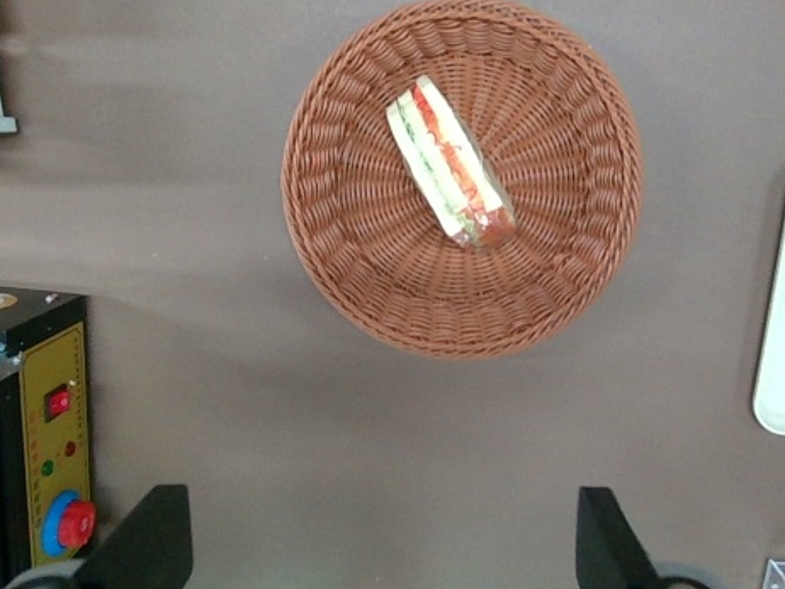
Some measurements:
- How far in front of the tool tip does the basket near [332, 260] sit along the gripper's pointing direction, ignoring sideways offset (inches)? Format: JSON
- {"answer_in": 16.3}
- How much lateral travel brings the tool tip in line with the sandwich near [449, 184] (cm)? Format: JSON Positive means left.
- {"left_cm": -2.2}
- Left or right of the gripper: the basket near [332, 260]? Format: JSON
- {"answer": "left"}
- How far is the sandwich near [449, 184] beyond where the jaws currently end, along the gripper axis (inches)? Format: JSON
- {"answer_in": 13.2}
